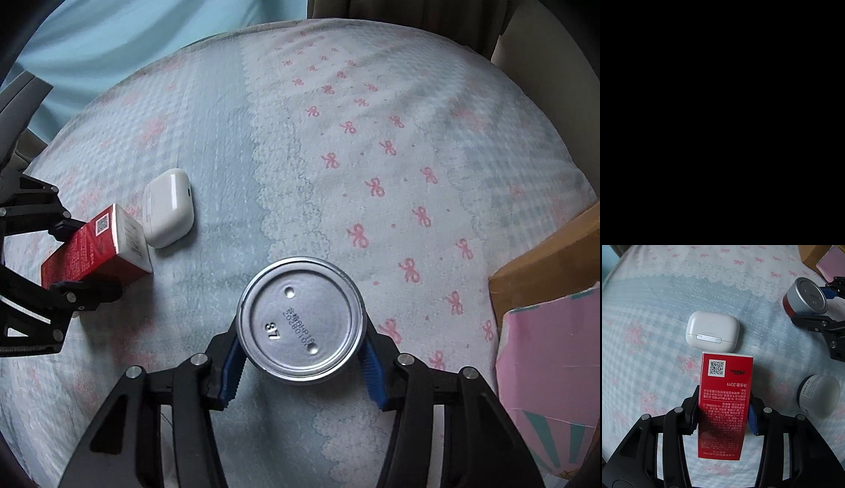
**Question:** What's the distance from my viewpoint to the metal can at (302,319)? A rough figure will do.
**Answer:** 9 centimeters

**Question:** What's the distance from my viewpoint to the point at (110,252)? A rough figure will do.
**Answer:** 11 centimeters

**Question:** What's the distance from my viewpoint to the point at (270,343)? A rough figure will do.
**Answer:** 9 centimeters

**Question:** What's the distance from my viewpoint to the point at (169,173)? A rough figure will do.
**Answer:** 15 centimeters

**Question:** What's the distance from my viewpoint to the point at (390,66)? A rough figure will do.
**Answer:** 20 centimeters

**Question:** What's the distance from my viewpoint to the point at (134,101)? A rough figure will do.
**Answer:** 24 centimeters

